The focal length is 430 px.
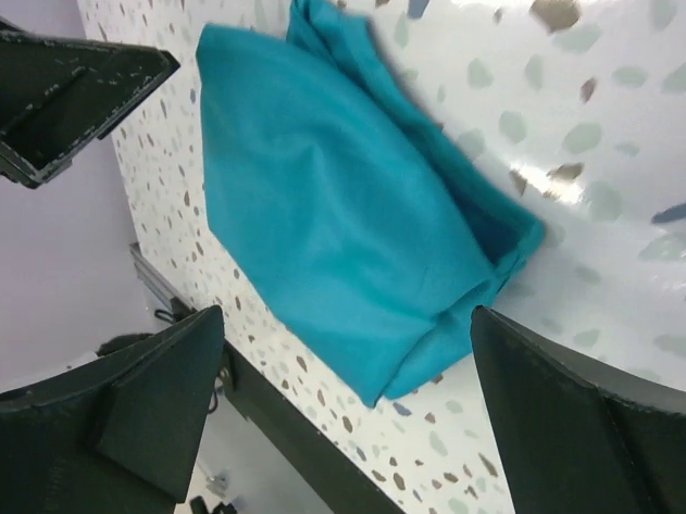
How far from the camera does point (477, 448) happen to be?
28.8 cm

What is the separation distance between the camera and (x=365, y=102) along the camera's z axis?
23.0cm

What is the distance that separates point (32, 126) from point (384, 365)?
22.1 centimetres

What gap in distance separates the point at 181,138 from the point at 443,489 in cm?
44.9

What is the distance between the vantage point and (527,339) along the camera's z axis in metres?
0.107

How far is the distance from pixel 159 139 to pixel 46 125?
37.7 centimetres

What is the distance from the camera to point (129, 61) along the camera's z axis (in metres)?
0.204

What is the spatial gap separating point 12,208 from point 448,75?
0.737 meters

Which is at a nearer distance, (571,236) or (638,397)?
(638,397)

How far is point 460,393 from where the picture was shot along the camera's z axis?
0.932 ft

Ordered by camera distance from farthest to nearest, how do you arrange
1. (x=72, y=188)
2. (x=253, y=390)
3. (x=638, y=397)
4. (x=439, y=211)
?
(x=72, y=188)
(x=253, y=390)
(x=439, y=211)
(x=638, y=397)

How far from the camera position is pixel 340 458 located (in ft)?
1.471

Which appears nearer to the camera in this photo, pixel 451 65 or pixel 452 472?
pixel 451 65

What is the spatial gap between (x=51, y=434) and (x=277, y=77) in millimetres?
228

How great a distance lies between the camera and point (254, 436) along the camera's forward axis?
642mm

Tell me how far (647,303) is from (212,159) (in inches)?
11.10

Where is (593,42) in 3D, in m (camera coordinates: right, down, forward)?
(0.098, -0.084, 0.165)

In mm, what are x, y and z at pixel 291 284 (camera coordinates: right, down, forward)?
(-37, 20, 309)

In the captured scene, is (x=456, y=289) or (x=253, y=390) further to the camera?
(x=253, y=390)

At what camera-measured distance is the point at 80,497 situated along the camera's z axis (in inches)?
2.81

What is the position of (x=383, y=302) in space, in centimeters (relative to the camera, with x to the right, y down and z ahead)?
(2.3, 2.6, 24.4)

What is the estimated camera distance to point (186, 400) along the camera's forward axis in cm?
11.5

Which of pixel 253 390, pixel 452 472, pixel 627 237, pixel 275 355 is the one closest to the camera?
pixel 627 237
